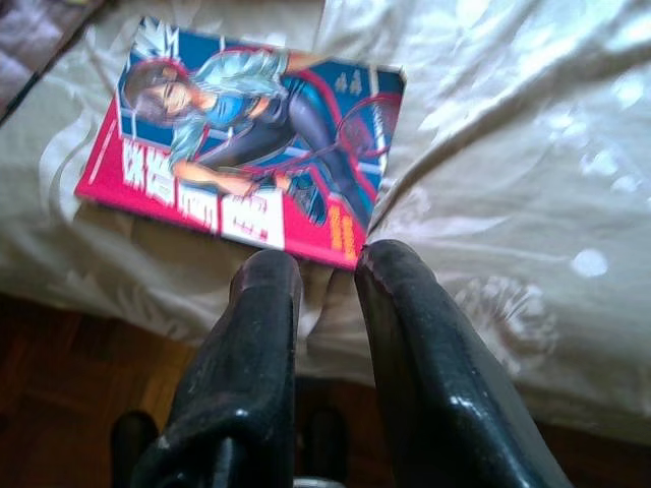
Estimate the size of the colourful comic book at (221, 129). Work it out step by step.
Real span ≈ 19.7 cm
Endpoints: (112, 101), (382, 172)
Span in the image = √((382 - 112)² + (172 - 101)²) = 279 px
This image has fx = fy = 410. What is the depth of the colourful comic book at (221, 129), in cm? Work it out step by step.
Distance = focal length × real span / span in the image = 410 × 19.7 / 279 = 28.9 cm
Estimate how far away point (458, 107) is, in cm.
28.6
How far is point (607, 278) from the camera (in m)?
0.271
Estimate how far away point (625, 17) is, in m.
0.290
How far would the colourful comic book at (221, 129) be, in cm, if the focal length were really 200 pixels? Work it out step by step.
Distance = focal length × real span / span in the image = 200 × 19.7 / 279 = 14.1 cm
